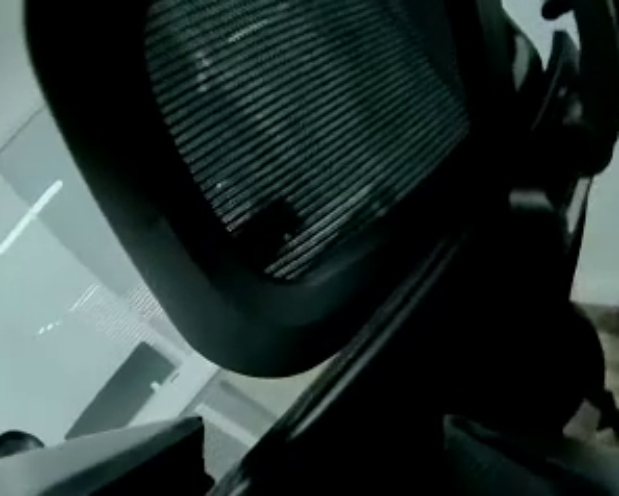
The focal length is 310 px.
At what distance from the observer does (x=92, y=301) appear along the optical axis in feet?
5.208

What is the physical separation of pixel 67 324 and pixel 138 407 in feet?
2.083

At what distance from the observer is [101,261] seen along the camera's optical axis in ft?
5.290

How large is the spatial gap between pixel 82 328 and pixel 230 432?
1.071 metres

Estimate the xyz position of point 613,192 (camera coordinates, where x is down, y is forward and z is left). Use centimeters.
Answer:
(-16.3, 63.3, -81.5)

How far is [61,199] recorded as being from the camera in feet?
5.086

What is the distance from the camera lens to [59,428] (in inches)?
57.42

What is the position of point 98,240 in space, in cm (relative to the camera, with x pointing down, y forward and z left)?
(-5.2, 161.2, 118.7)

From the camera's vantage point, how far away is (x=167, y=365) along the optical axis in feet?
5.569

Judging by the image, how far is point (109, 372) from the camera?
1.590 metres

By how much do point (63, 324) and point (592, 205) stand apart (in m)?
2.433

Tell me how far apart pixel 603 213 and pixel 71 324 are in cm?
241.9

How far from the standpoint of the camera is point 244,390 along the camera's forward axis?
70.75 inches

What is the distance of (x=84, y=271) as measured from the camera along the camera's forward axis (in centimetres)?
158.1

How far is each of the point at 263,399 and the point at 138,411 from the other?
0.766 m

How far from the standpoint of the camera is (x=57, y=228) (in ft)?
5.048

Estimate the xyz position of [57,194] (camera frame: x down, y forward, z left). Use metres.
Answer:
(-0.317, 1.543, 1.440)

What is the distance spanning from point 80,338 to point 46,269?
0.433 meters
